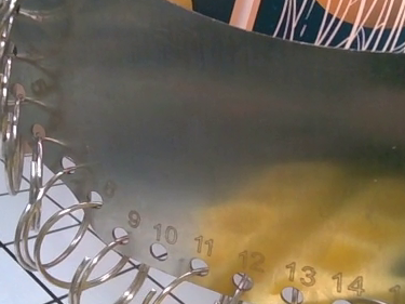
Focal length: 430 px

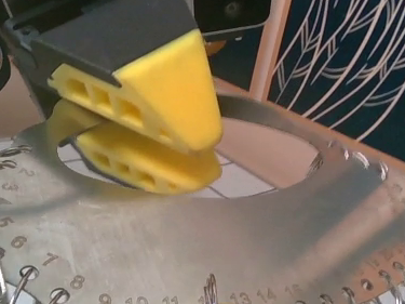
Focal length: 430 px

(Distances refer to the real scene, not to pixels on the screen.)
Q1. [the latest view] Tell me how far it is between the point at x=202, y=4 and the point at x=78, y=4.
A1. Straight line: 0.070 m.

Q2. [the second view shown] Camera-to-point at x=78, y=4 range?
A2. Estimated at 0.163 m.

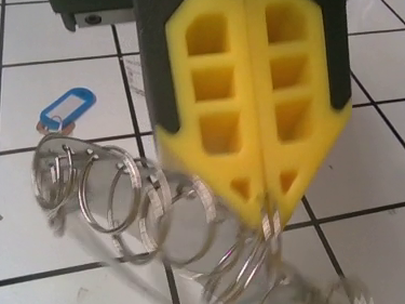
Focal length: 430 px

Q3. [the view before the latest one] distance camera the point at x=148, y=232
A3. It's about 0.124 m away.

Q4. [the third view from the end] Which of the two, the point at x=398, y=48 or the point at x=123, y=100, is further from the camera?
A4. That's the point at x=398, y=48.

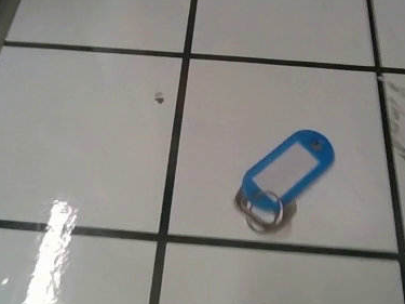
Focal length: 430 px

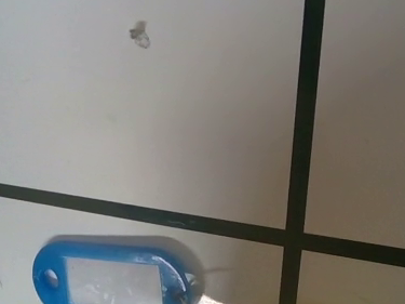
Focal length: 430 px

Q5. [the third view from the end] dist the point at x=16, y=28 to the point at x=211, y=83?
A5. About 0.352 m, straight-line.

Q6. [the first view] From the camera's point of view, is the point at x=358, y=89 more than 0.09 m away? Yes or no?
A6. no

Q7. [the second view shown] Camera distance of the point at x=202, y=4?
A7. Approximately 0.213 m.

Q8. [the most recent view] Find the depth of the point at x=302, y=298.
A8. Maybe 0.095 m.

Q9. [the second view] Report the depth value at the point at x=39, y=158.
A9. Approximately 0.140 m.

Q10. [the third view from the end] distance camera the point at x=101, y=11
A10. Looks like 0.139 m.

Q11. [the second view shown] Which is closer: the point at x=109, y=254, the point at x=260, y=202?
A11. The closer one is the point at x=109, y=254.

